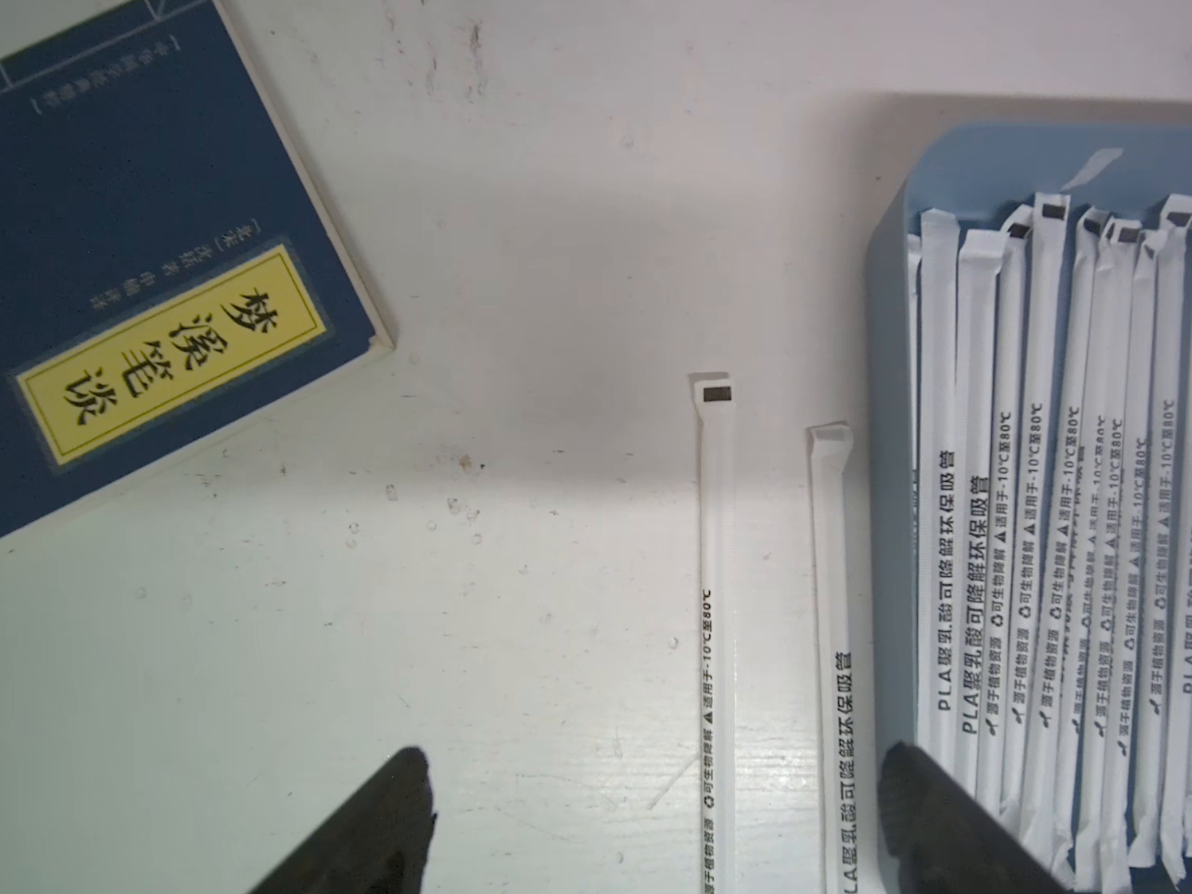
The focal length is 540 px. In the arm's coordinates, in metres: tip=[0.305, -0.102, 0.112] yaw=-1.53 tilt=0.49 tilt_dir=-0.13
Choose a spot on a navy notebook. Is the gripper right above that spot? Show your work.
Navy notebook: at (123, 273)
Where the gripper would land: (646, 622)
Offset right in the image: about -0.170 m
Offset up in the image: about 0.112 m
Image right, in the arm's axes = (cos(yaw), sin(yaw)) = (cos(-1.53), sin(-1.53)) = (0.041, -0.999)
Image up, in the arm's axes = (-sin(yaw), cos(yaw)) = (0.999, 0.041)
Move = offset right * image right + offset up * image up = -0.170 * (0.041, -0.999) + 0.112 * (0.999, 0.041) = (0.105, 0.174) m
Goal = tip + move = (0.305, -0.102) + (0.105, 0.174) = (0.410, 0.072) m
Length of the move = sqrt(0.105^2 + 0.174^2) = 0.203 m
Lined up (within 0.02 m)? 0.203 >= 0.02, so no
